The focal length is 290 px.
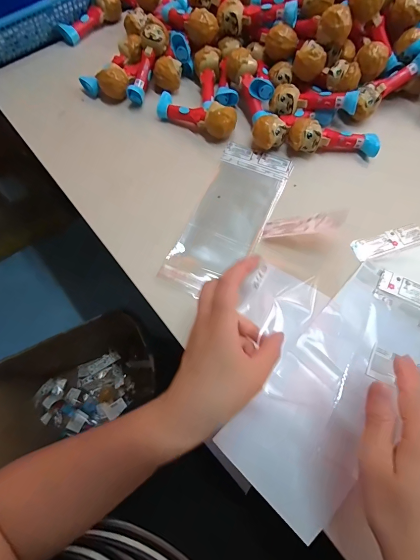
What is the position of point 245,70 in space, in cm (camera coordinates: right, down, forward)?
(5.4, -31.7, 44.7)

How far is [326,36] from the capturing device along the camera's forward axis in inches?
16.75

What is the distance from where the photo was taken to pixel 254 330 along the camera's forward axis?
0.289m

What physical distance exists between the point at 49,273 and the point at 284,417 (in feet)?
4.231

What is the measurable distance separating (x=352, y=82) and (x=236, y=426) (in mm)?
492

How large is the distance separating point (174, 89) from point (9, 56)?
31.6 cm

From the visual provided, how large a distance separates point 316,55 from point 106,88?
31.8cm

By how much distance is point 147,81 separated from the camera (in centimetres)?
48.1

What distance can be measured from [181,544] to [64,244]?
111.1 cm

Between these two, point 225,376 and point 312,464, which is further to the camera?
point 312,464

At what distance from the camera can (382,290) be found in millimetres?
363

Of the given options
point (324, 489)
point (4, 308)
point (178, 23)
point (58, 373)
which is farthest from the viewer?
point (4, 308)

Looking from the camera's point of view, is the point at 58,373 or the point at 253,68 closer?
the point at 253,68

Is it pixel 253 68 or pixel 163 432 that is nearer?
pixel 163 432

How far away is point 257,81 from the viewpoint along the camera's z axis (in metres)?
0.433

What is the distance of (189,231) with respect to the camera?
0.791m

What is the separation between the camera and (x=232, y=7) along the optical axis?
1.495 feet

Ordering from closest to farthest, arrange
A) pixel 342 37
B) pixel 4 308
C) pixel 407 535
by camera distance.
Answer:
pixel 407 535 → pixel 342 37 → pixel 4 308

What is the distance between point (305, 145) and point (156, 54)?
28.9cm

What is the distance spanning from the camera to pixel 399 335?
342mm

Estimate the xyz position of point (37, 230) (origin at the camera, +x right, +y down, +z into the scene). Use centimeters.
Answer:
(-65.9, -19.0, 112.6)

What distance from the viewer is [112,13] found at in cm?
55.7

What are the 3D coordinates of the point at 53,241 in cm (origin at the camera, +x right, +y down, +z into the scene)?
(-62.4, -15.3, 117.4)
